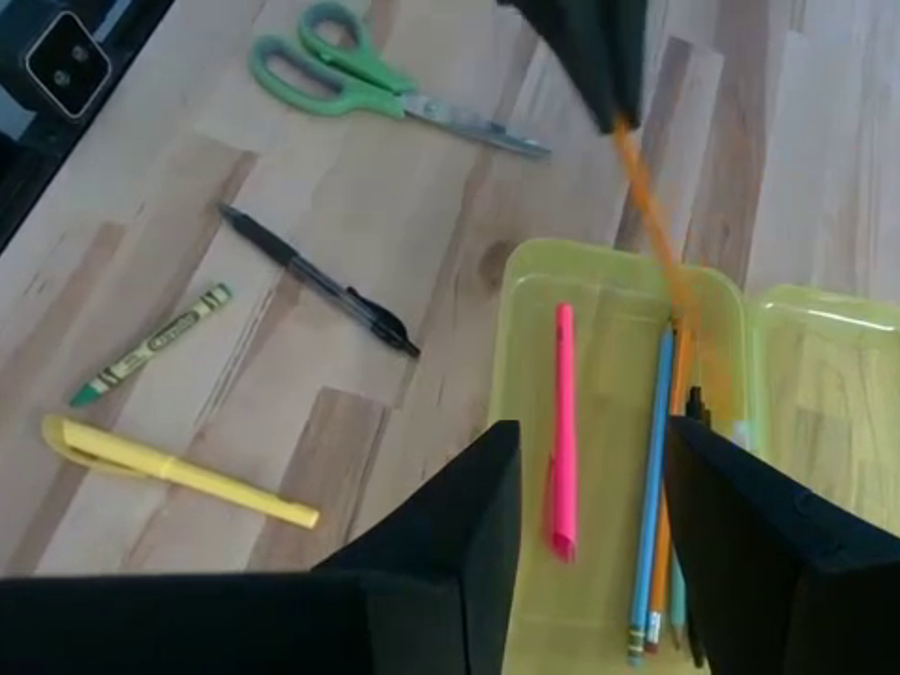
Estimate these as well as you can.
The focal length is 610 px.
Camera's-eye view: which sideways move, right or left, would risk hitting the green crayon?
Left.
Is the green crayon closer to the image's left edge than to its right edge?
Yes.
